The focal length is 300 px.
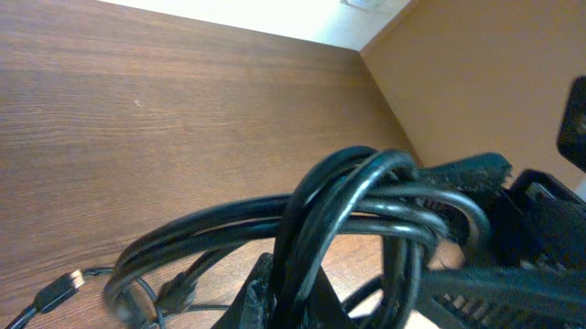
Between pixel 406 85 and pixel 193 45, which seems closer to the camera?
pixel 193 45

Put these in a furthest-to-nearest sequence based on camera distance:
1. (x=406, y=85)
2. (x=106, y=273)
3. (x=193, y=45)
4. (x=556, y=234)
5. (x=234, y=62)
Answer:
(x=406, y=85) → (x=234, y=62) → (x=193, y=45) → (x=106, y=273) → (x=556, y=234)

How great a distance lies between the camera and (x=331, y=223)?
7.6 centimetres

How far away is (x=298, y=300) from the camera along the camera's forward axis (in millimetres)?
72

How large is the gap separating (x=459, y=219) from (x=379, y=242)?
1.417ft

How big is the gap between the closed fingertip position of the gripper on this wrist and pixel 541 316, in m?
0.107

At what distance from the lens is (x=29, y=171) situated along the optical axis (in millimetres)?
319

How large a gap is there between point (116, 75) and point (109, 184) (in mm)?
172

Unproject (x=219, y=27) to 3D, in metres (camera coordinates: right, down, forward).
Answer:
(-0.153, -0.283, 0.609)

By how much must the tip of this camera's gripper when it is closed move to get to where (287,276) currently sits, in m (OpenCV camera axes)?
(0.000, -0.005, -0.020)

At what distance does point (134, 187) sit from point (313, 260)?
1.188ft

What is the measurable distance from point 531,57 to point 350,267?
61.3 centimetres

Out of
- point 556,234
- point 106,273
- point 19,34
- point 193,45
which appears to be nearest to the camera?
point 556,234

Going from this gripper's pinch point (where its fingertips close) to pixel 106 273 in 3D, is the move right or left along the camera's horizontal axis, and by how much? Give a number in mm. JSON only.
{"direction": "left", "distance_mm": 200}

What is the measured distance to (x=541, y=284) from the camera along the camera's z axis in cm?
11.1

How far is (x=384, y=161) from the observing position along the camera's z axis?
3.52 inches

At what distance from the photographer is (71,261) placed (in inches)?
11.97

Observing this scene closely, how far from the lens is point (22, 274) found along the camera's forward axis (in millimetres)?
280

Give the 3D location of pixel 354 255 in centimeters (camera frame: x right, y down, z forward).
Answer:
(11.1, 16.4, 53.7)

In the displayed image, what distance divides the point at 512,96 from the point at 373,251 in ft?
1.623

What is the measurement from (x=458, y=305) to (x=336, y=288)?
377 millimetres

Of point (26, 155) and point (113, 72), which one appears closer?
point (26, 155)

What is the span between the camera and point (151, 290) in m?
0.327

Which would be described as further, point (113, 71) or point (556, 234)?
point (113, 71)

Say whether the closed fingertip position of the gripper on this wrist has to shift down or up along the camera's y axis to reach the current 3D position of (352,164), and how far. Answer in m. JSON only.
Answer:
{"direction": "up", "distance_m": 0.034}

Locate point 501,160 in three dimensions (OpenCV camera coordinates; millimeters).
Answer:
(128, -3, 182)

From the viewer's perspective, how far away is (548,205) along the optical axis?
151 mm
